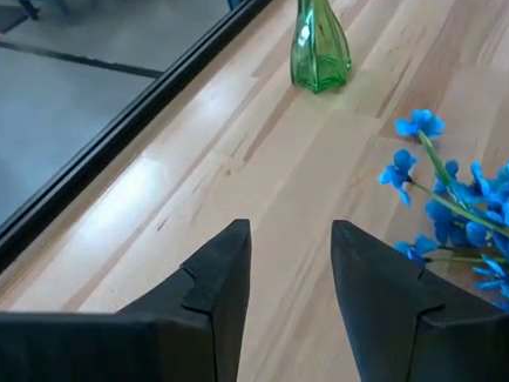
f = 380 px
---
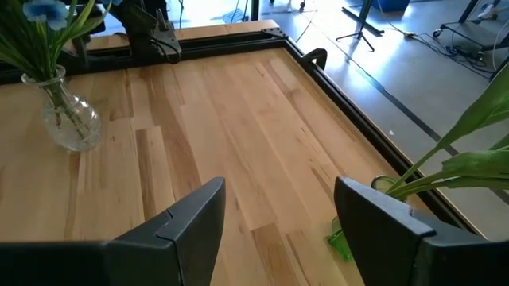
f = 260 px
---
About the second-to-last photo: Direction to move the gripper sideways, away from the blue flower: left.
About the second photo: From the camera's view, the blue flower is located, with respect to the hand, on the left.
